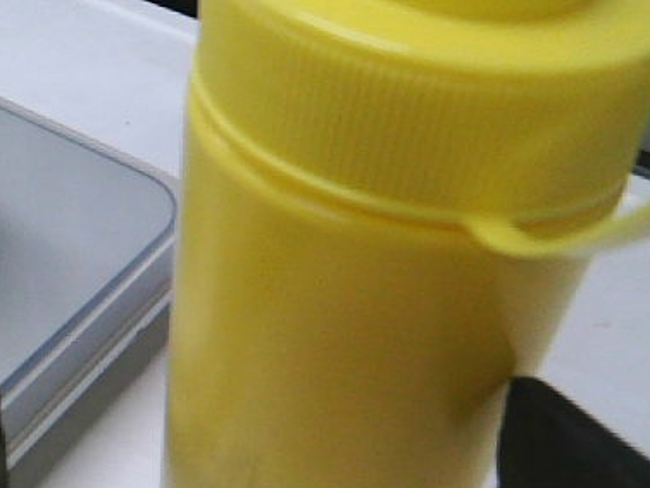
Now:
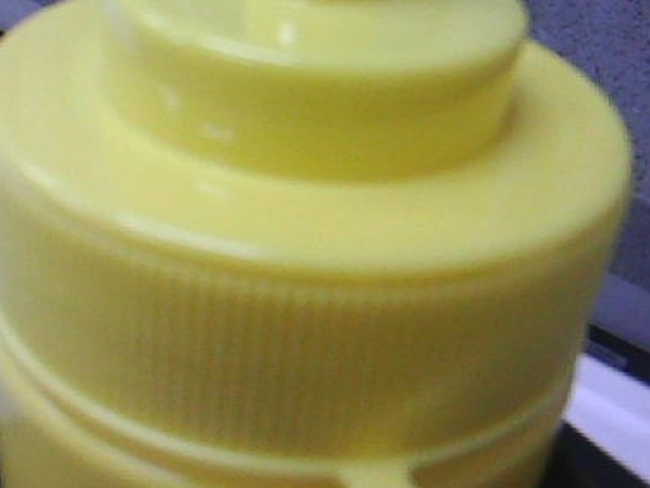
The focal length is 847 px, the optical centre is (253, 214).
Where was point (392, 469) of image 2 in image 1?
moved
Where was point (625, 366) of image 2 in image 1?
out of view
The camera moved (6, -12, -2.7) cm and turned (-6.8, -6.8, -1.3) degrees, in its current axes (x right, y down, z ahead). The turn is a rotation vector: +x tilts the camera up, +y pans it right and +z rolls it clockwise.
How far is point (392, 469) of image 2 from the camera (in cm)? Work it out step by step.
In image 1: it moved, so can't triangulate
Depth ≈ 6.8 cm
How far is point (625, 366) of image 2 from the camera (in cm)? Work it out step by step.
In image 1: out of view, so can't triangulate
Depth ≈ 37.3 cm
